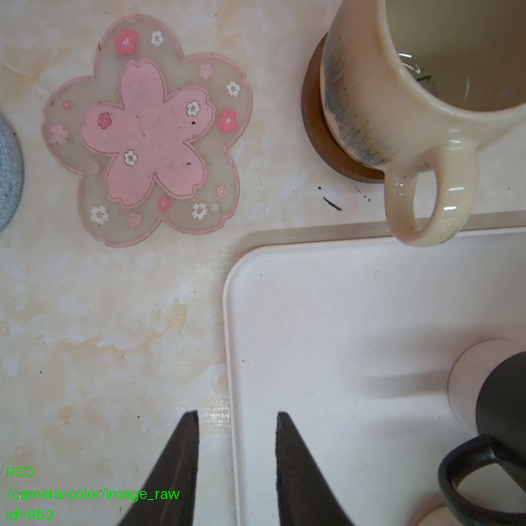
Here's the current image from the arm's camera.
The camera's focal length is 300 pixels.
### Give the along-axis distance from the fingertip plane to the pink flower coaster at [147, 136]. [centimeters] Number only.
17.0

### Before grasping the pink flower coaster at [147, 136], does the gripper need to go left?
Yes

